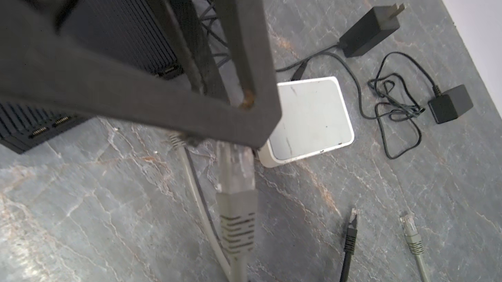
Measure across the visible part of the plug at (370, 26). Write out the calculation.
Real span: about 3.3 cm
Endpoints: (363, 16), (381, 40)
Span in pixels = sqrt((381 - 363)^2 + (40 - 16)^2) = 30 px
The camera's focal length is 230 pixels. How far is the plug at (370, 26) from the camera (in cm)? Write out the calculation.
Depth = focal length * real span / span in pixels = 230 * 3.3 / 30 = 25.3 cm
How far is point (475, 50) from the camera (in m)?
0.403
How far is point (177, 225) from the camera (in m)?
0.186
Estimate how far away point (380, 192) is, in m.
0.272
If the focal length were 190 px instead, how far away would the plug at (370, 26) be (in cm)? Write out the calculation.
Depth = focal length * real span / span in pixels = 190 * 3.3 / 30 = 20.9 cm
